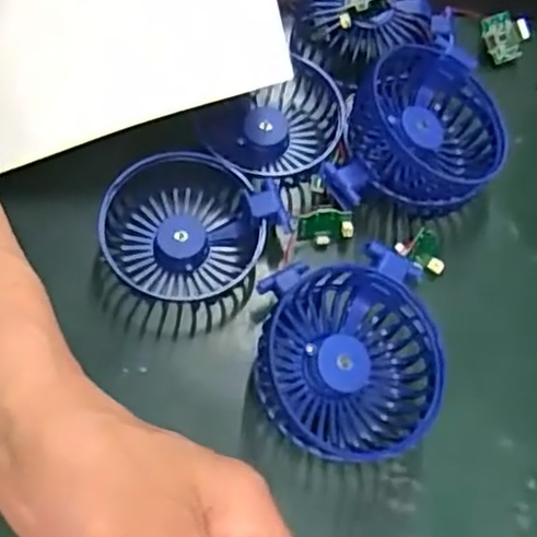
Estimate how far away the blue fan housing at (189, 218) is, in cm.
40.4
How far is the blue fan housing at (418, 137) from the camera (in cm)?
42.2
